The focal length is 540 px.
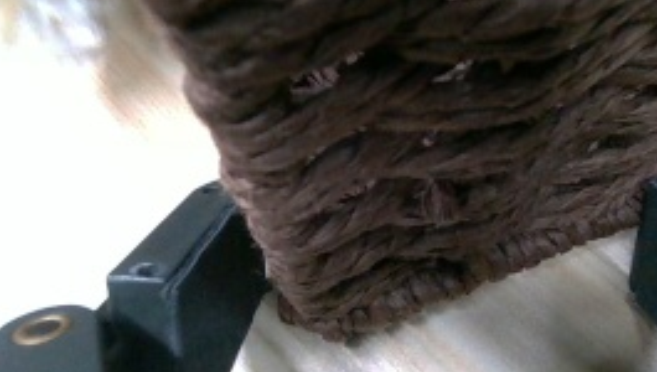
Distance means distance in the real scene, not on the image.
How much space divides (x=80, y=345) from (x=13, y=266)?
2.64 inches

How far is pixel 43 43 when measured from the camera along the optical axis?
0.145 meters

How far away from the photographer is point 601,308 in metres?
0.097

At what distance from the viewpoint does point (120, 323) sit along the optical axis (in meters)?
0.066

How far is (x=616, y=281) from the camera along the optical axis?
3.81 inches

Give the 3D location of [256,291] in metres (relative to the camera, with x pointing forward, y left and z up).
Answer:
(0.089, 0.011, -0.017)

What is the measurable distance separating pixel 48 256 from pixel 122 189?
0.019 m

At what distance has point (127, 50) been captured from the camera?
14.0 cm

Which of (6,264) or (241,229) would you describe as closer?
(241,229)

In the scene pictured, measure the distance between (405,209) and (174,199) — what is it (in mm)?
69

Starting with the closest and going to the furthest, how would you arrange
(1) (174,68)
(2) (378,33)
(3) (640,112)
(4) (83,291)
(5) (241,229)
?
(2) (378,33) → (3) (640,112) → (5) (241,229) → (4) (83,291) → (1) (174,68)

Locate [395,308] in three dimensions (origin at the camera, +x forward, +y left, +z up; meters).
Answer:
(0.081, -0.010, -0.018)

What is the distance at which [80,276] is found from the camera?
113 mm

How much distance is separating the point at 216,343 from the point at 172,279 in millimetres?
14

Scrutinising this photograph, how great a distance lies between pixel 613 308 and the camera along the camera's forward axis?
97 millimetres

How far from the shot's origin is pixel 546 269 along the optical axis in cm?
10.1

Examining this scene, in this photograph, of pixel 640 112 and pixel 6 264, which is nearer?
pixel 640 112

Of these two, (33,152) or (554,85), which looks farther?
(33,152)

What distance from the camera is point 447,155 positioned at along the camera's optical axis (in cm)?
5.2

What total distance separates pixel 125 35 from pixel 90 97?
0.065ft

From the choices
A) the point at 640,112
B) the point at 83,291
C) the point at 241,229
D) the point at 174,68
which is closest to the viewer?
the point at 640,112

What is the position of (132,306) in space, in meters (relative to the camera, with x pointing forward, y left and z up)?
(0.065, 0.022, -0.014)

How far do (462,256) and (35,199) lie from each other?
93 millimetres
